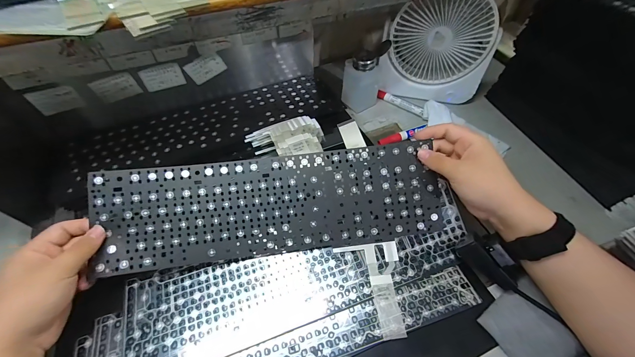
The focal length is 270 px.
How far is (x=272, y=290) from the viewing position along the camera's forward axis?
0.327 meters

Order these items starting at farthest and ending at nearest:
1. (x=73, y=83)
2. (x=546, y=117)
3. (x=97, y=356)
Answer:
(x=546, y=117) > (x=73, y=83) > (x=97, y=356)

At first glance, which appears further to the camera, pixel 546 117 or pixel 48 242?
pixel 546 117

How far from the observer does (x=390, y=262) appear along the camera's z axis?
1.131 feet

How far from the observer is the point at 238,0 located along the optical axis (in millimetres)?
255

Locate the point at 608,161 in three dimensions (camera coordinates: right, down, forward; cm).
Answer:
(41.0, -2.4, 38.1)

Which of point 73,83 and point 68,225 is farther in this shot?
point 73,83

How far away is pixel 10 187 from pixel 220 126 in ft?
0.879

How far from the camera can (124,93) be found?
0.435 meters

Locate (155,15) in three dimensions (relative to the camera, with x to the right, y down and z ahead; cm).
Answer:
(-13.7, -13.9, 23.0)

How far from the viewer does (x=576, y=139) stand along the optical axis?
15.99 inches

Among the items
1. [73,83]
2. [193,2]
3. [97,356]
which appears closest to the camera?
[193,2]

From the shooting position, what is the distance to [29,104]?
399 mm

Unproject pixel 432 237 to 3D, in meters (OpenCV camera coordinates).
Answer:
(0.151, 0.077, 0.357)

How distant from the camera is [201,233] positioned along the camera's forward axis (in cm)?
33.4

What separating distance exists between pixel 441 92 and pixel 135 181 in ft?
1.769

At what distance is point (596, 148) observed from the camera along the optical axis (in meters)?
0.385

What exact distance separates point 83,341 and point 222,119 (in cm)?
33.9

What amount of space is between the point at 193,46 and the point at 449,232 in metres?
0.468

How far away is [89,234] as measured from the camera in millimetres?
305

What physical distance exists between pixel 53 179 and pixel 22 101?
0.120 metres

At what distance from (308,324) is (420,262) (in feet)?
0.525

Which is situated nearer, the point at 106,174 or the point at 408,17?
the point at 106,174
